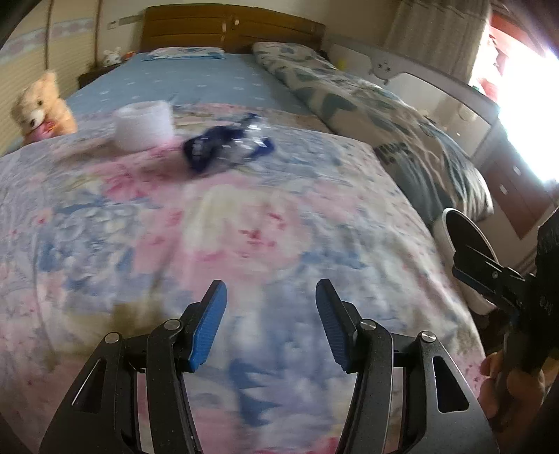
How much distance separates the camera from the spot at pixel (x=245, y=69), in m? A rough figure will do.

Around 1.03 m.

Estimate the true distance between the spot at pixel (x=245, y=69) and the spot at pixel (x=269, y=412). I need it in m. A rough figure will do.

Just about 1.43 m.

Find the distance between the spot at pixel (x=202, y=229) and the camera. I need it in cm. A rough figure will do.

Somewhere near 18 cm.

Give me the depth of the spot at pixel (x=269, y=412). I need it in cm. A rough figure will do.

Somewhere near 10 cm.

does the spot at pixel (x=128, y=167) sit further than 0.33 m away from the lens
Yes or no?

No

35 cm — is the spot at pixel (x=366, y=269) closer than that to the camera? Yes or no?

Yes

